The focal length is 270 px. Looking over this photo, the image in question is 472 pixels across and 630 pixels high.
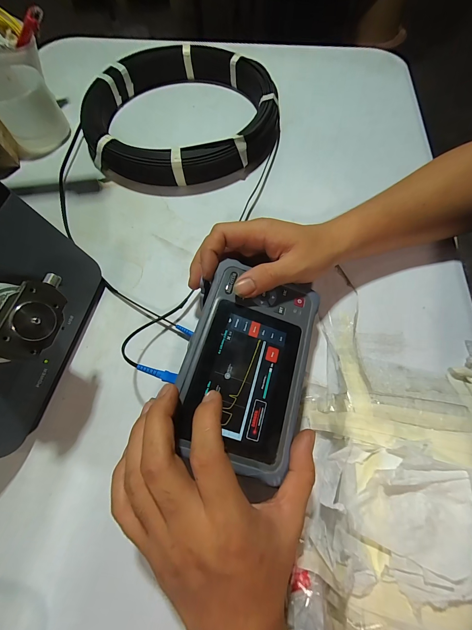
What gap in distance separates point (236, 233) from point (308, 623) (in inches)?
12.05

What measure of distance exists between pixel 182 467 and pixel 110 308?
0.21 m

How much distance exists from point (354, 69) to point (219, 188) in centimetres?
39.1

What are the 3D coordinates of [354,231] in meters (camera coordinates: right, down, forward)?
(0.121, -0.085, 0.268)

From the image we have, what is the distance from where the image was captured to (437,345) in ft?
0.92

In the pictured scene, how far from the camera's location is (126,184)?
388 mm

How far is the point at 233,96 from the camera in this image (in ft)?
1.50

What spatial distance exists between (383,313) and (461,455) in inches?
5.53

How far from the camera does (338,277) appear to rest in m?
0.31

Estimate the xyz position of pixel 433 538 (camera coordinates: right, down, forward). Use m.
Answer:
(0.137, 0.155, 0.190)

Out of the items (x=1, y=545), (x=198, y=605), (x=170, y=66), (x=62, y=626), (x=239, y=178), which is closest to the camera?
(x=198, y=605)

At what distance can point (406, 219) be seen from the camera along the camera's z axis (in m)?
0.28

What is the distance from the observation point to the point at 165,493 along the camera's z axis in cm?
15.6

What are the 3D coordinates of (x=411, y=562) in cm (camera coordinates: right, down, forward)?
(11.9, 16.6, 18.5)

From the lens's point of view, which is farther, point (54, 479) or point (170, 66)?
point (170, 66)

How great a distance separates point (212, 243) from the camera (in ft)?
0.79

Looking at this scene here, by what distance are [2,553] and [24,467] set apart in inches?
2.36

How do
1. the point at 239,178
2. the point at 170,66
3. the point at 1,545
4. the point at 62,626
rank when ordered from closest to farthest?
the point at 62,626
the point at 1,545
the point at 239,178
the point at 170,66

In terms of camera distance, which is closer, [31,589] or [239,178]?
[31,589]

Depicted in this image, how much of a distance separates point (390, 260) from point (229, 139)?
25.8 centimetres

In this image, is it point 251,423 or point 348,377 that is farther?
point 348,377

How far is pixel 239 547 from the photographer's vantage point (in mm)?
155

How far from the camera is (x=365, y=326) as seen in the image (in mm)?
292
